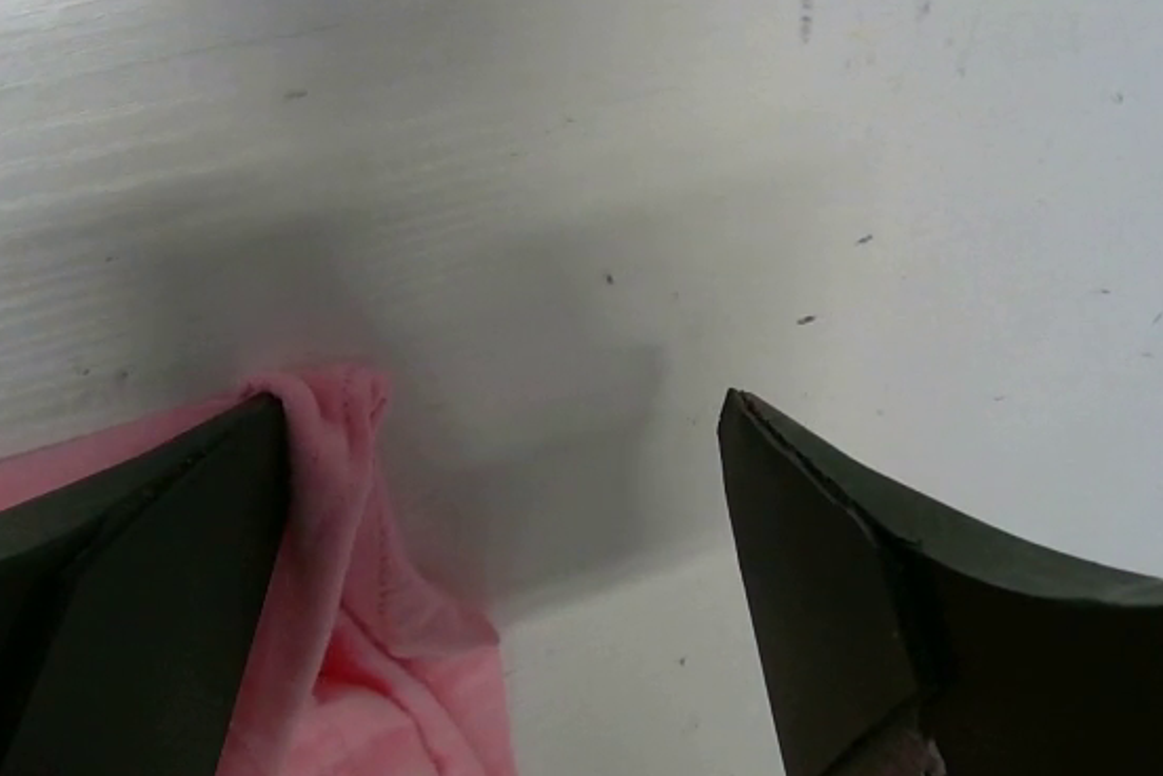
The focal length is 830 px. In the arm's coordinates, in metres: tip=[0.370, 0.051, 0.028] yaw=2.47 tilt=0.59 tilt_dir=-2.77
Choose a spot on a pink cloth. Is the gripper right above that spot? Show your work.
Pink cloth: pixel (371, 696)
Spot straight below the gripper: (485, 373)
Gap right in the image ≈ -0.028 m
Gap up in the image ≈ -0.074 m
Image right, in the arm's axes = (cos(yaw), sin(yaw)) = (cos(2.47), sin(2.47)) = (-0.783, 0.622)
Image up, in the arm's axes = (-sin(yaw), cos(yaw)) = (-0.622, -0.783)
Move = gap right * image right + gap up * image up = -0.028 * (-0.783, 0.622) + (-0.074) * (-0.622, -0.783) = (0.068, 0.041) m
Goal = tip + move = (0.370, 0.051) + (0.068, 0.041) = (0.438, 0.092) m
Length of the move = sqrt(0.068^2 + 0.041^2) = 0.079 m
Lined up (within 0.02 m)? 0.079 >= 0.02, so no
